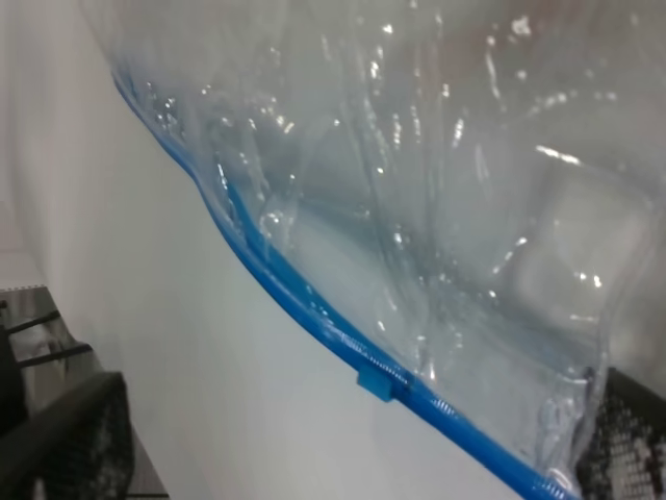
Quick one: depth of the point at (552,340)? 14.5 centimetres
Distance of the point at (603,134) from the lens? 13.1 centimetres
For my depth test, please say which of the point at (198,440) and the point at (572,307) is the farther object. the point at (198,440)
Check which of the point at (194,277) and the point at (363,275) is farther from the camera. the point at (194,277)
From where this photo was taken, how far away is the point at (118,18)? 35.2 centimetres
